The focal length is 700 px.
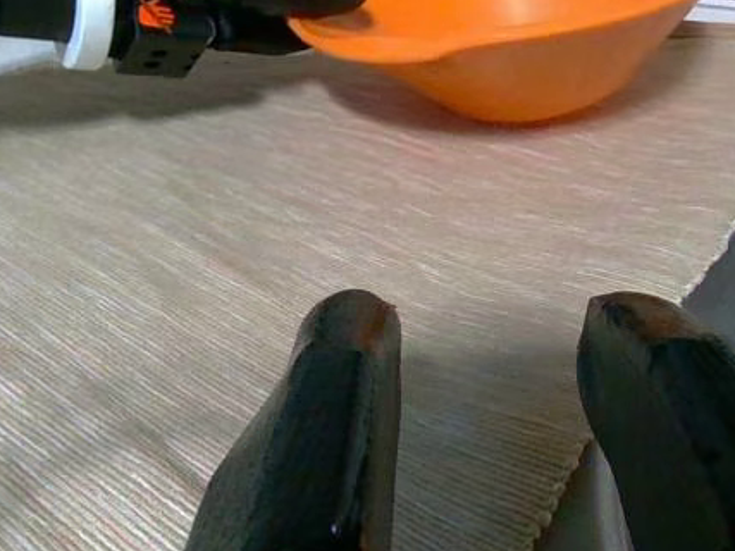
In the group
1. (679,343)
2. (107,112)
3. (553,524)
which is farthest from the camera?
(107,112)

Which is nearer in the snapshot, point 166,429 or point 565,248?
point 166,429

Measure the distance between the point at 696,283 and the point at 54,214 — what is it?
0.185 metres

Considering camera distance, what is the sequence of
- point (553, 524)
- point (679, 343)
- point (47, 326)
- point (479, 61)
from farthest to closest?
point (479, 61) > point (47, 326) > point (553, 524) > point (679, 343)

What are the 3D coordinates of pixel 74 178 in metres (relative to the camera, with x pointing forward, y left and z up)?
(0.236, 0.095, 0.032)

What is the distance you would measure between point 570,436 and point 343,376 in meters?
0.070

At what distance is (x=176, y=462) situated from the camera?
0.440ft

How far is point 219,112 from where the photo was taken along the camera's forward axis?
27.6 centimetres

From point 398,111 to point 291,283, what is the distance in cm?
11.6

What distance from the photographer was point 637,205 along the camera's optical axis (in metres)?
0.201

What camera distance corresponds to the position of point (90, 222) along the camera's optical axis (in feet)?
0.693

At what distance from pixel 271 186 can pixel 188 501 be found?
11.9cm

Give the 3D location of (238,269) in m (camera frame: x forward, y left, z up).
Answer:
(0.186, 0.033, 0.002)

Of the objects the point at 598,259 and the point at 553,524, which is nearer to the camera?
the point at 553,524

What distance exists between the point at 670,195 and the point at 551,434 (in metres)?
0.110

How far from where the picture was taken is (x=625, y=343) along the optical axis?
8.3 centimetres

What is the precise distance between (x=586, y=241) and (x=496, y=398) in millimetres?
68

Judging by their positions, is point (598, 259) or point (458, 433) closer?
point (458, 433)

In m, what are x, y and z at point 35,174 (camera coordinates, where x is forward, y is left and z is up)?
(0.240, 0.109, 0.034)

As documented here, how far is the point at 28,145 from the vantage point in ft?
0.851

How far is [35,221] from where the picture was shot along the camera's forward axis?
21.4 cm

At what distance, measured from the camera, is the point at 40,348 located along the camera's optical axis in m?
0.166

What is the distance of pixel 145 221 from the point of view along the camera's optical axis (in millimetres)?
210
